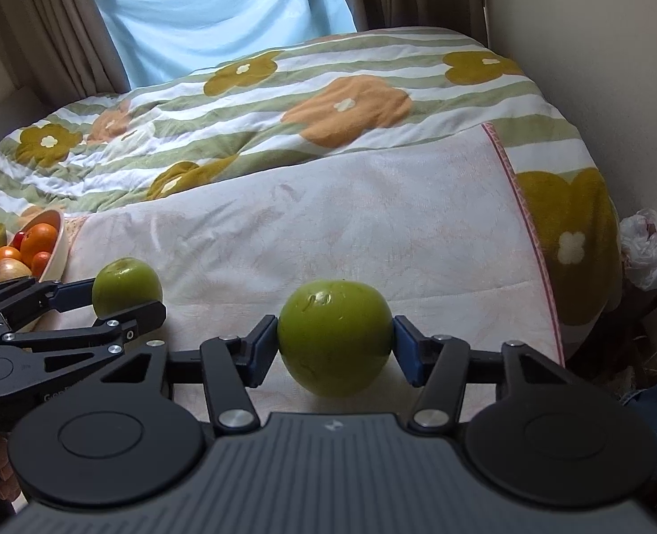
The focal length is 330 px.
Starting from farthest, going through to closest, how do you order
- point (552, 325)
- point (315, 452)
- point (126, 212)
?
1. point (126, 212)
2. point (552, 325)
3. point (315, 452)

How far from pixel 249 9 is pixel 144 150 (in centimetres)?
84.2

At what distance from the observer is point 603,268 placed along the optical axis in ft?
1.218

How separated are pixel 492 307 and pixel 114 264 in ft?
0.782

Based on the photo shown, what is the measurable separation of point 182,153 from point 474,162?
70.8 centimetres

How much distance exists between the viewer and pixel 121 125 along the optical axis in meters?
0.946

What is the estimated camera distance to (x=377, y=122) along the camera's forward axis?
61.9 centimetres

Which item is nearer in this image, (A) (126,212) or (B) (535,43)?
(A) (126,212)

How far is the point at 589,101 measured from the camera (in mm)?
534

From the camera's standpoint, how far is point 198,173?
61.5 centimetres

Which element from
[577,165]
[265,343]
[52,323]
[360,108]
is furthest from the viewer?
[360,108]

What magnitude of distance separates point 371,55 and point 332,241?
827 mm

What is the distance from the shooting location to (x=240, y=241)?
246 mm

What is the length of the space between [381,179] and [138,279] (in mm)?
192

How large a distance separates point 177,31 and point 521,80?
142.3cm

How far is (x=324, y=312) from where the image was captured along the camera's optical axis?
12.3cm

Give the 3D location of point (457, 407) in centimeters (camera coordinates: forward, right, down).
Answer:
(6.3, 2.7, 3.0)

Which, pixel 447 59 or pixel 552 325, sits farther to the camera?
pixel 447 59

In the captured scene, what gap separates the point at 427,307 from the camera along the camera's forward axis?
0.601 feet

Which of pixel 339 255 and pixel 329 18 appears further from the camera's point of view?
pixel 329 18

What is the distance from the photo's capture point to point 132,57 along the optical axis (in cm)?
118.1

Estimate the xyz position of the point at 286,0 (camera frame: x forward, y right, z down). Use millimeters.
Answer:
(1058, -182, -1116)

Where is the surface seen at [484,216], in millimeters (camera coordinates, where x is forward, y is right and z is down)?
(203, 105, -33)
